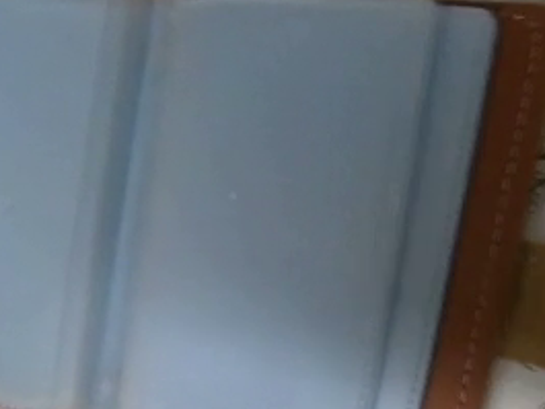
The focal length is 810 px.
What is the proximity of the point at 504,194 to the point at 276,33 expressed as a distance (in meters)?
0.052

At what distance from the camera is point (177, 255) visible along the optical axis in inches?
6.47

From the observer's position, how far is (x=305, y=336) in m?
0.152

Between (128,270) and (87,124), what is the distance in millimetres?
33

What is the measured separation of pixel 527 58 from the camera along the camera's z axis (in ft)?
0.481

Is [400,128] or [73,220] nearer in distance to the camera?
[400,128]

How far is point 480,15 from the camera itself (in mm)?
147

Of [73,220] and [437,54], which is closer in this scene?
[437,54]

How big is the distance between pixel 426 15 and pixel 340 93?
0.78 inches

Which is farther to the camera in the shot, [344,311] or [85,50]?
[85,50]

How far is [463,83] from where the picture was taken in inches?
5.79

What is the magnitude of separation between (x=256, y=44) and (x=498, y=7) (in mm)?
45

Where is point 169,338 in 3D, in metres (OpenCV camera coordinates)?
(-0.021, 0.028, 0.164)

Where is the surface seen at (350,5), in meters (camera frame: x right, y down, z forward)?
(0.014, -0.036, 0.153)

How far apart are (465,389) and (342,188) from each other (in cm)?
4.3

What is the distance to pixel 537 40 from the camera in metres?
0.147

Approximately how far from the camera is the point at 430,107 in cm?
14.8

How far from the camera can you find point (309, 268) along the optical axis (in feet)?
0.500

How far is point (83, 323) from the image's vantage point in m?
0.172

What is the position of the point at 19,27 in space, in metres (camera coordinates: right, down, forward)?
(-0.057, -0.039, 0.182)

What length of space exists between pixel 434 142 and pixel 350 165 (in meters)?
0.015
